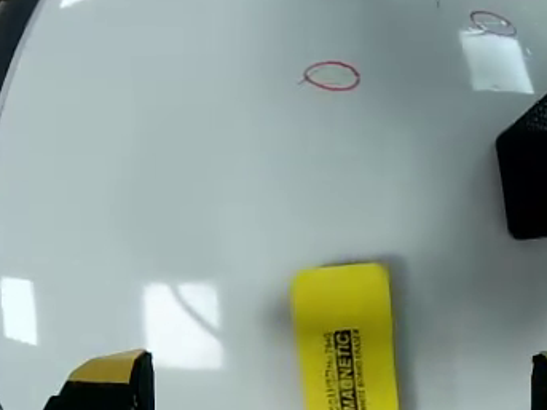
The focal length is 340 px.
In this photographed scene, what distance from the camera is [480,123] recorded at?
7.31 inches

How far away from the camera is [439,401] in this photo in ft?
0.516

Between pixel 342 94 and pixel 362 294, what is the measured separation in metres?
0.125

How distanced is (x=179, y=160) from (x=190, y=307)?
92 millimetres

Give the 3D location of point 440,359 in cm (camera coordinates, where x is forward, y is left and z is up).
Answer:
(16.3, -9.4, -9.1)

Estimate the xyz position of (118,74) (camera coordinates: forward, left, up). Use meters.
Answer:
(0.241, 0.131, 0.105)

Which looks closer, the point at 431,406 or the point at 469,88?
the point at 431,406

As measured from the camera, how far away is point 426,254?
17.7 centimetres

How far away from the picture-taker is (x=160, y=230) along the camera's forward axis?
8.14 inches

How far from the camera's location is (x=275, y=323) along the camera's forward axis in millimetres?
184

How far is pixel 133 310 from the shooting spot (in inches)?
7.88

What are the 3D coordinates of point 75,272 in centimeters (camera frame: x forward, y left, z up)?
(21.3, 14.8, -4.6)

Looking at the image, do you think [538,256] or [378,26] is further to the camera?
[378,26]

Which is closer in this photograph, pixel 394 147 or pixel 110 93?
pixel 394 147

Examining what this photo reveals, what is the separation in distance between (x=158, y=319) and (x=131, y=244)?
51mm

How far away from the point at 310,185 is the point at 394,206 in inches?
2.00

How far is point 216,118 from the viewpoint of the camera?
215 millimetres

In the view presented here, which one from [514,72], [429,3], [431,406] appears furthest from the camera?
[429,3]

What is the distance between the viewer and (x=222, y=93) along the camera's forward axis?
0.219m

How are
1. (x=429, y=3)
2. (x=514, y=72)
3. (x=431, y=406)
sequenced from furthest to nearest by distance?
(x=429, y=3)
(x=514, y=72)
(x=431, y=406)

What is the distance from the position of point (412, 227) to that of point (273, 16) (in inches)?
7.17

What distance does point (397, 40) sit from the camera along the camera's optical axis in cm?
20.7

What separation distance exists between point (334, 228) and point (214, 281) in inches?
3.03
